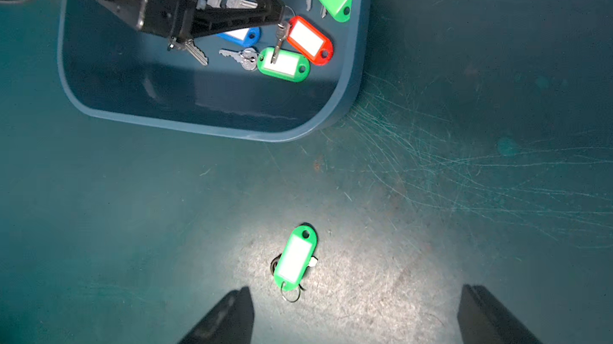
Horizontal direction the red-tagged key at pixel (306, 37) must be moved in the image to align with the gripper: right.
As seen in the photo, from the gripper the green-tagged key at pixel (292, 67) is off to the left.
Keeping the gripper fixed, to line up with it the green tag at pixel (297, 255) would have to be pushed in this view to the right.
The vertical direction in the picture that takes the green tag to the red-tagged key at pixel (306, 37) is up.
